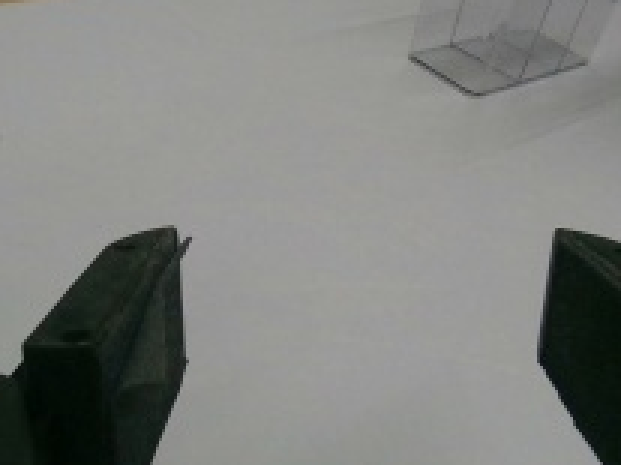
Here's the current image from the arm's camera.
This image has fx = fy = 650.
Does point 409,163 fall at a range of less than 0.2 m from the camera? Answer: no
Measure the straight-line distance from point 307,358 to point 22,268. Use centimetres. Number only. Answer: 10.5
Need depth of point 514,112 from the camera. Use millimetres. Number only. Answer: 383
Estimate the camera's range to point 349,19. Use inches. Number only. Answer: 18.0
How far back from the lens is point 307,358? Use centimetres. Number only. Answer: 21.8
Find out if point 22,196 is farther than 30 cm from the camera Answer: no
